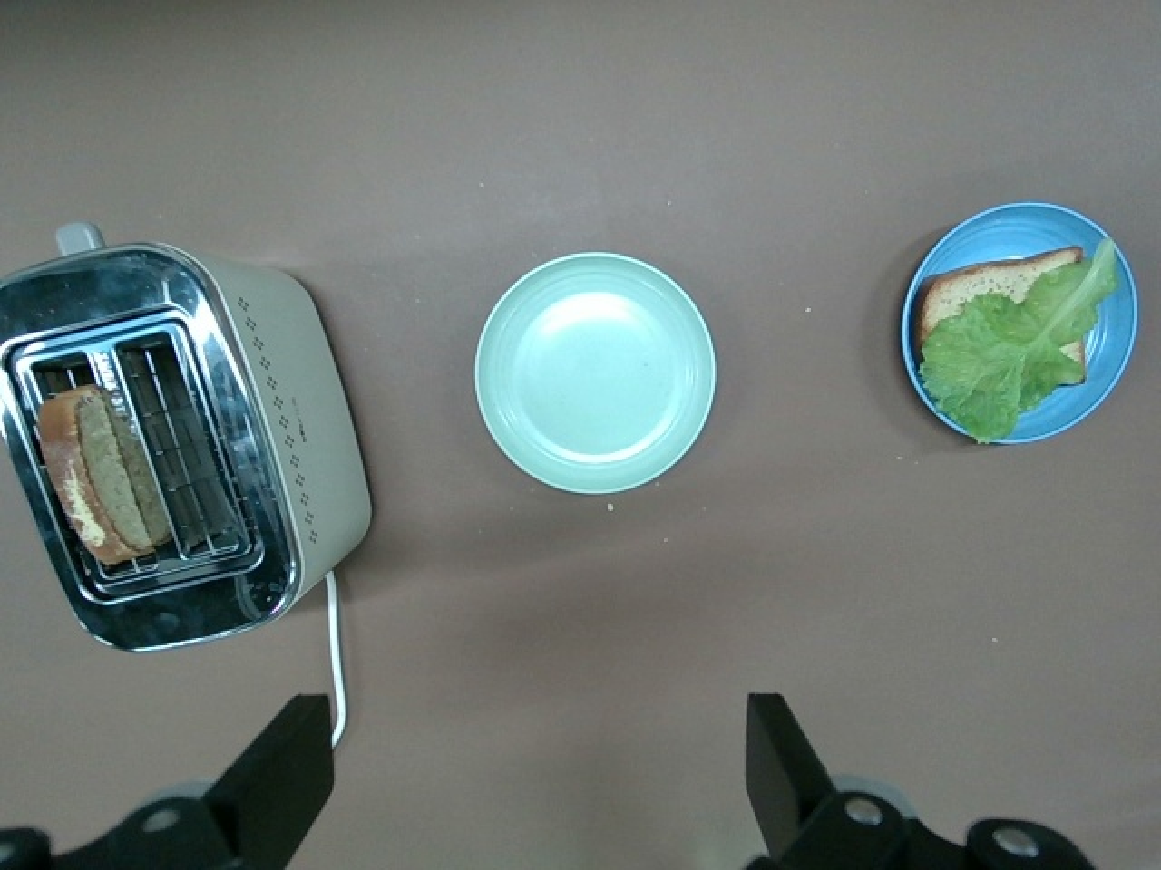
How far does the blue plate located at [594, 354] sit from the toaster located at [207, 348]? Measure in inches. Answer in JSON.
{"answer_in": 11}
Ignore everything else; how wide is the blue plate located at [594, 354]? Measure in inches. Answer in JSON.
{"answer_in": 8}
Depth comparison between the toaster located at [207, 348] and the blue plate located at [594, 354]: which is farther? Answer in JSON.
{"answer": "blue plate"}
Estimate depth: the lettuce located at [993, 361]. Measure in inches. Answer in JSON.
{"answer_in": 22}
